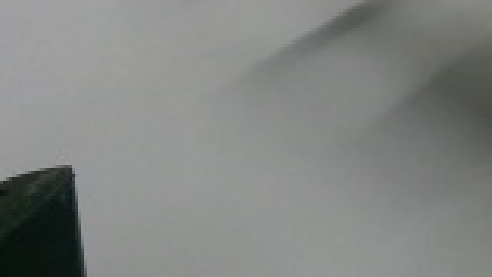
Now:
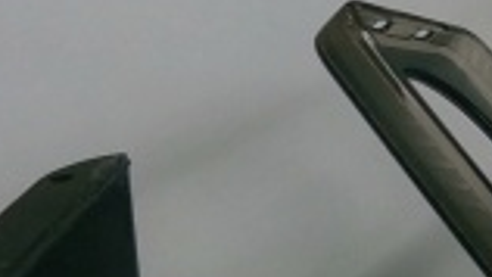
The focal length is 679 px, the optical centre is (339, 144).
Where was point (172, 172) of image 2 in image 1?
[202, 45]
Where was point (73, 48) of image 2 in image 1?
out of view
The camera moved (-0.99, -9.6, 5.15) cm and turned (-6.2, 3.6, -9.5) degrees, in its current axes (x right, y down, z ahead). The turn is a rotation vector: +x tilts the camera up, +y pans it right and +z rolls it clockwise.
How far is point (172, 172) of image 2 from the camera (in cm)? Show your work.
Same point in image 1: (202, 45)
Lens distortion: small
Without the rotation = (202, 45) rotated by (6.2, -3.6, 9.5) degrees = (179, -59)
Disparity in y = -59 - 172 = -231 px
Pixels from centre = -59 - 144 = -203 px
Depth = (focal length * move down - pixels from centre * move ahead) / disparity = (679 * (-9.6) - (-203) * 5.15) / (-231) = (-6518.4 - (-1045.45)) / (-231) = -5472.95 / (-231) = 23.7 cm
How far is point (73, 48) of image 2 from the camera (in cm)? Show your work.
Same point in image 1: out of view, so can't triangulate
Estimated depth: about 26.2 cm
